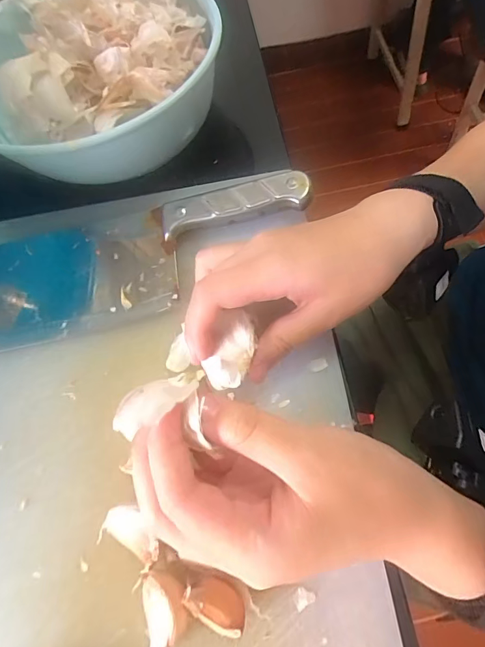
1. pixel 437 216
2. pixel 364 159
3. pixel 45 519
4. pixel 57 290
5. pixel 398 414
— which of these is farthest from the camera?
pixel 364 159

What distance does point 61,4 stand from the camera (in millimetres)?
282

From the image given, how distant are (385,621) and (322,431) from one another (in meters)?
0.100

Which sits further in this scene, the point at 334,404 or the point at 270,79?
the point at 270,79

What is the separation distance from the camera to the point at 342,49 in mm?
1286

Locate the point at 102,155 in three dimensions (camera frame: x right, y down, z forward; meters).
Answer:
(-0.092, -0.115, 0.271)

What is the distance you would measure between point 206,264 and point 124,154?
10.9cm

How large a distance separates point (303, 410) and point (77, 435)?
13.1 cm

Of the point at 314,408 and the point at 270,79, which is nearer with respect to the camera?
the point at 314,408

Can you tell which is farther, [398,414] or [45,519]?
[398,414]

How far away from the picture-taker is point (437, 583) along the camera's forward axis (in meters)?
0.197

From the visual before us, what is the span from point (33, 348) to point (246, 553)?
0.195m

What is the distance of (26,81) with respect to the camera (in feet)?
0.862

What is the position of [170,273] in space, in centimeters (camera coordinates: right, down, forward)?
(-4.6, -3.8, 28.6)

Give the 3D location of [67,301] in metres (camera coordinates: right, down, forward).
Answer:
(-0.115, -0.020, 0.296)

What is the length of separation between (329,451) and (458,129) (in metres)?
1.143

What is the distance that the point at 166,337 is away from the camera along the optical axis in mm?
276

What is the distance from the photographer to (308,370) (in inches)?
9.99

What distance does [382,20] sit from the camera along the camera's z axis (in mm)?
1192

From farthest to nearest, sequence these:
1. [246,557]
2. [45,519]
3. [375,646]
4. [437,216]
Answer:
[45,519], [437,216], [375,646], [246,557]

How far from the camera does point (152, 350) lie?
10.88 inches

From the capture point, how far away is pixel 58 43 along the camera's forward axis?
0.276 meters

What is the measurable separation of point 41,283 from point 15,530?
0.144 m
